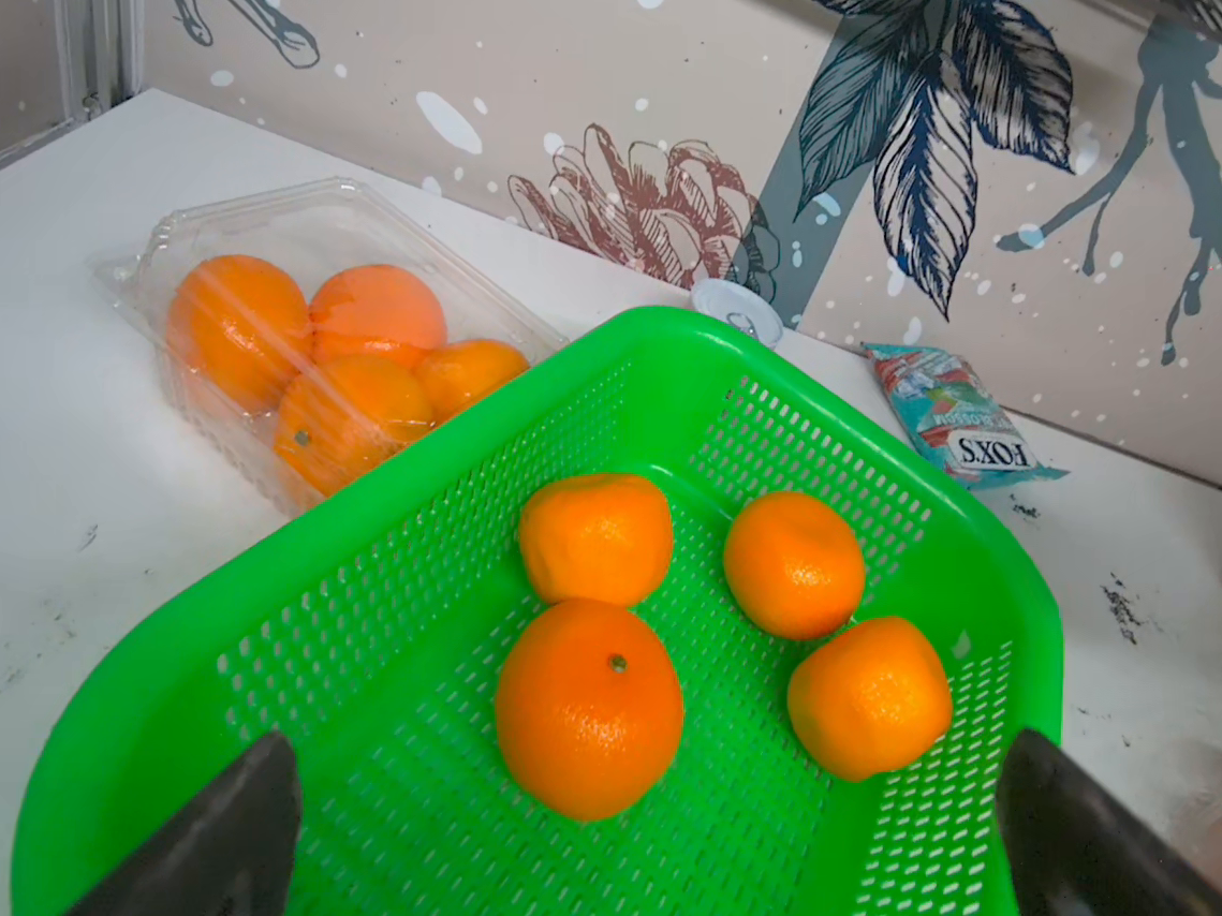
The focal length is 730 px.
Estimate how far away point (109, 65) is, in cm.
57.9
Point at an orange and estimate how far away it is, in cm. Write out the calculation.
Location: (586, 683)
Edge pixels: (507, 655), (670, 763)
Size in the image = √((670 - 507)² + (763 - 655)²) = 196 px
Real size ≈ 7.3 cm
Distance = focal length · real size / size in the image = 730 · 7.3 / 196 = 27.2 cm
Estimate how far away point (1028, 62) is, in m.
0.598
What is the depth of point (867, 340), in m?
0.736
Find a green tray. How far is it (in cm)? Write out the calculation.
Location: (771, 889)
Edge pixels: (106, 657), (1061, 660)
Size in the image = √((1061 - 106)² + (660 - 657)²) = 955 px
Real size ≈ 36.2 cm
Distance = focal length · real size / size in the image = 730 · 36.2 / 955 = 27.7 cm
